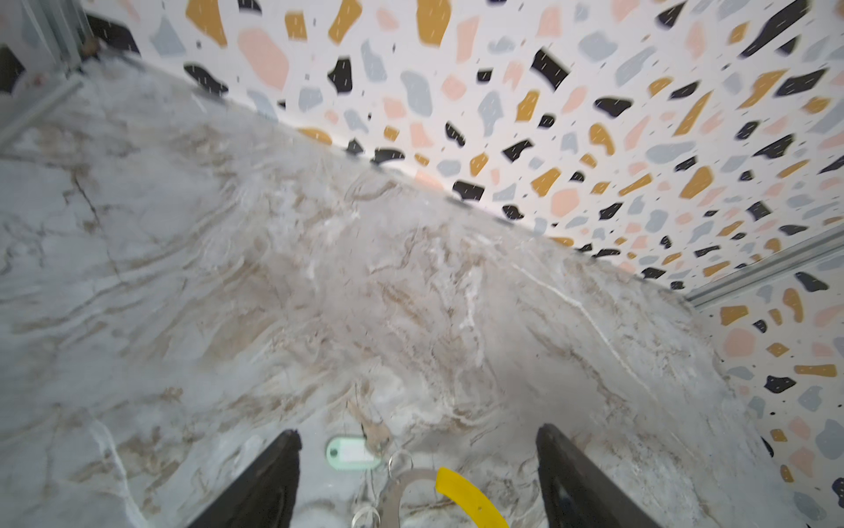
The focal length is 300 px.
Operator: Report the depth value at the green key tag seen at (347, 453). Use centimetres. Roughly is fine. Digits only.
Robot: 25
